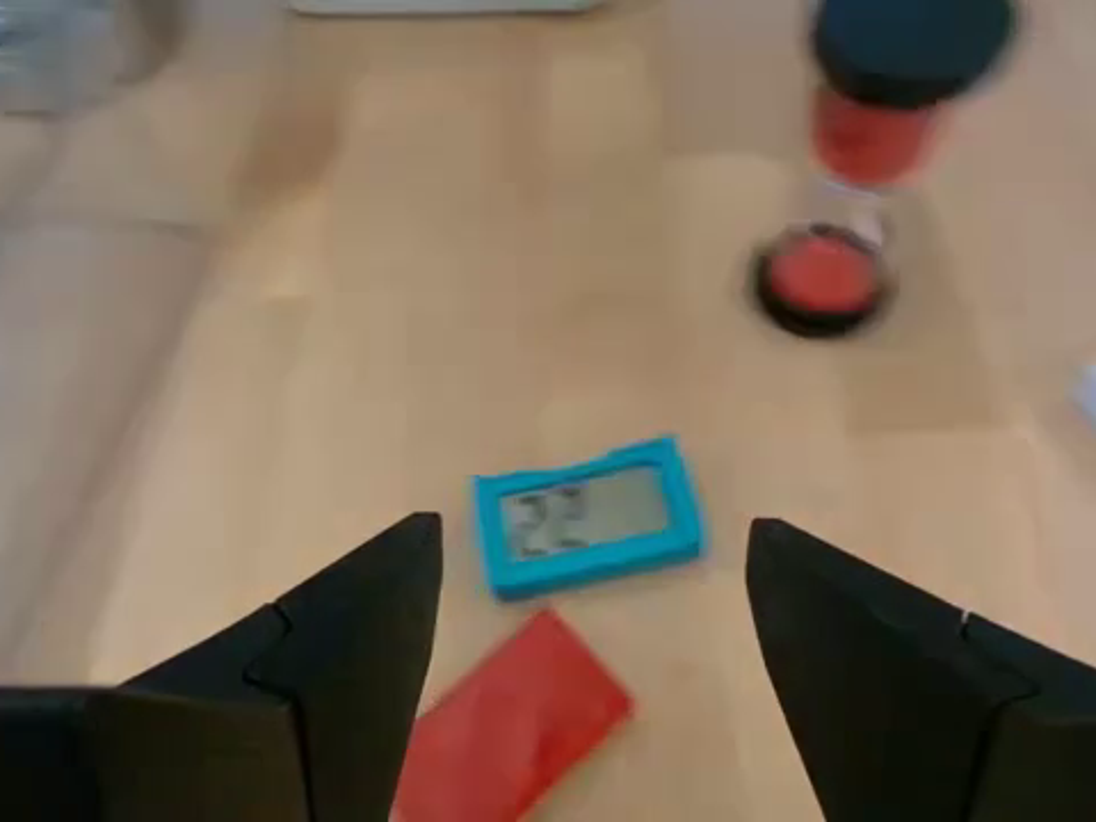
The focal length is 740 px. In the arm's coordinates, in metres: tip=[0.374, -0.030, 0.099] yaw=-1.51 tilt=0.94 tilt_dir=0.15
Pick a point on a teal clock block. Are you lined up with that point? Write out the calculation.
Teal clock block: at (587, 519)
Spot straight below the gripper: (609, 693)
Gap right in the image ≈ -0.003 m
Gap up in the image ≈ 0.048 m
Image right, in the arm's axes = (cos(yaw), sin(yaw)) = (cos(-1.51), sin(-1.51)) = (0.061, -0.998)
Image up, in the arm's axes = (-sin(yaw), cos(yaw)) = (0.998, 0.061)
Move = gap right · image right + gap up · image up = -0.003 · (0.061, -0.998) + 0.048 · (0.998, 0.061) = (0.048, 0.006) m
New position = tip + move = (0.374, -0.030) + (0.048, 0.006) = (0.422, -0.024) m
Length of the move = √(0.048² + 0.006²) = 0.048 m
Lined up (within 0.02 m)? 0.048 ≥ 0.02, so no
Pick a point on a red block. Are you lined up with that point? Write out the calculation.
Red block: at (514, 718)
Spot straight below the gripper: (609, 693)
Gap right in the image ≈ -0.023 m
Gap up in the image ≈ -0.006 m
Image right, in the arm's axes = (cos(yaw), sin(yaw)) = (cos(-1.51), sin(-1.51)) = (0.061, -0.998)
Image up, in the arm's axes = (-sin(yaw), cos(yaw)) = (0.998, 0.061)
Move = gap right · image right + gap up · image up = -0.023 · (0.061, -0.998) + (-0.006) · (0.998, 0.061) = (-0.007, 0.023) m
New position = tip + move = (0.374, -0.030) + (-0.007, 0.023) = (0.367, -0.007) m
Length of the move = √((-0.007)² + 0.023²) = 0.024 m
Lined up (within 0.02 m)? 0.024 ≥ 0.02, so no
